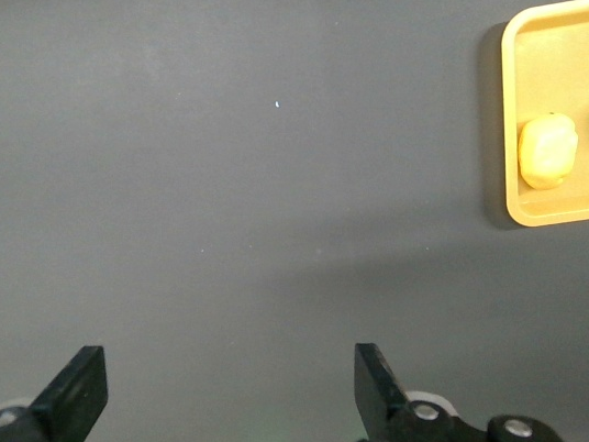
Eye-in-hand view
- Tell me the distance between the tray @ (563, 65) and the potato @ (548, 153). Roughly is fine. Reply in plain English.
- As the crow flies, the tray @ (563, 65) to the potato @ (548, 153) is 0.12 metres.
